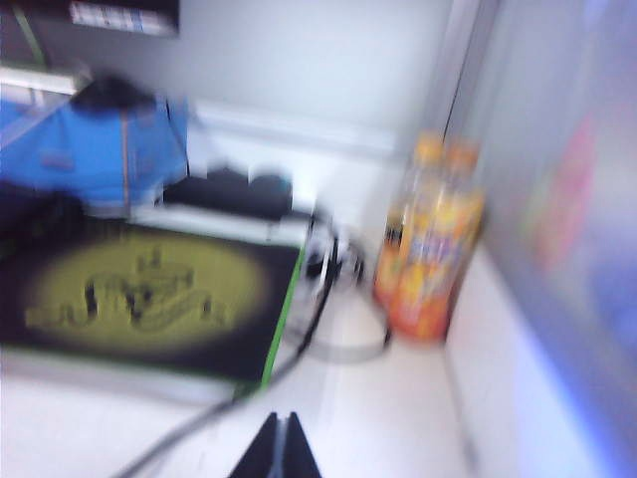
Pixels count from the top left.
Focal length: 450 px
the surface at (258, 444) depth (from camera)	8.3 cm
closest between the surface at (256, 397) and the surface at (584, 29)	The surface at (584, 29)
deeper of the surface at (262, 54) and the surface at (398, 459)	The surface at (262, 54)
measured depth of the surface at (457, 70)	65.4 cm
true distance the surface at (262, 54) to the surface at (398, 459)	57.7 cm
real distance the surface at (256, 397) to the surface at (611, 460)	27.4 cm
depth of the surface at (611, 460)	21.9 cm
